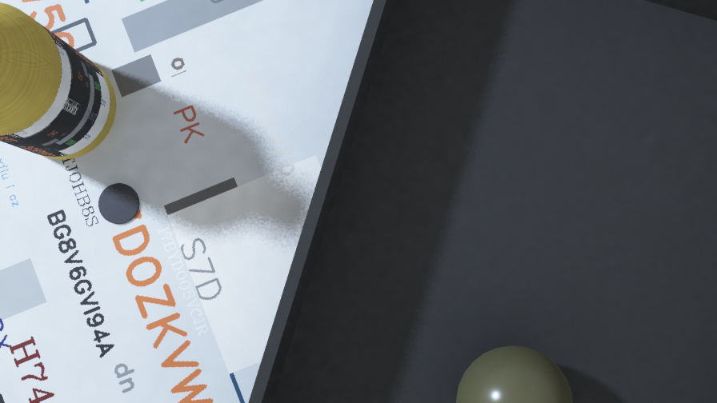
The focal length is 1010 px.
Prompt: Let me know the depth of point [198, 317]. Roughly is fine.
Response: 63 cm

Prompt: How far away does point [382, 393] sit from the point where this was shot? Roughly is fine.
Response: 62 cm

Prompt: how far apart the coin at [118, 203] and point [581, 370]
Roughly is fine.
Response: 31 cm

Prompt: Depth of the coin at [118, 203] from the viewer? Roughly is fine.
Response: 63 cm

